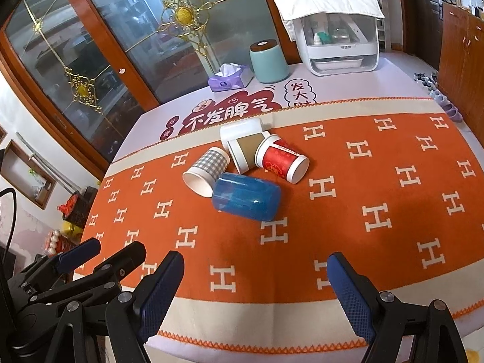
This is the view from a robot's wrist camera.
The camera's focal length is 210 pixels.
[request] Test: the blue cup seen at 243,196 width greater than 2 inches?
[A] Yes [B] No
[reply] A
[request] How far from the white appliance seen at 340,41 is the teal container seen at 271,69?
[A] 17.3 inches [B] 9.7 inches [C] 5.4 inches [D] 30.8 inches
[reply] B
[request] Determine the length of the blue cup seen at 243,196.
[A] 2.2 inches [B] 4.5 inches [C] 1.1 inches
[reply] B
